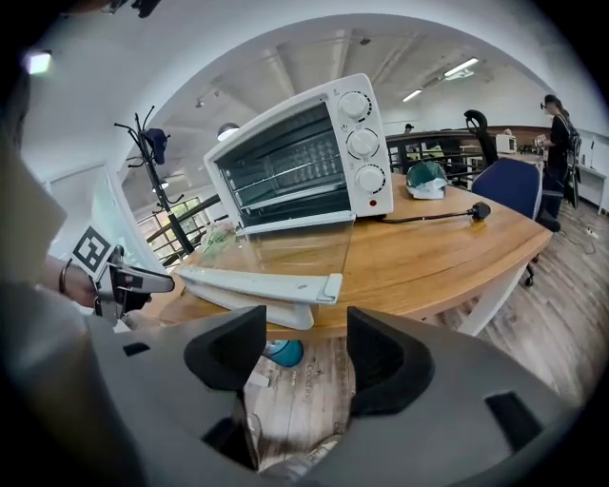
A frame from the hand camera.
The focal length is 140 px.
Checking the spot at (216, 129) against the spot at (319, 219), the one with less depth is the spot at (319, 219).
Of the spot at (309, 298) and the spot at (263, 177), the one nearer the lens is the spot at (309, 298).
The range from the camera to the spot at (247, 250) is 34.5 cm.
Between the spot at (271, 290) and the spot at (211, 134), the one that comes first in depth is the spot at (271, 290).
The Euclidean distance from the spot at (309, 298) to the spot at (319, 219) measures 22.5 cm.
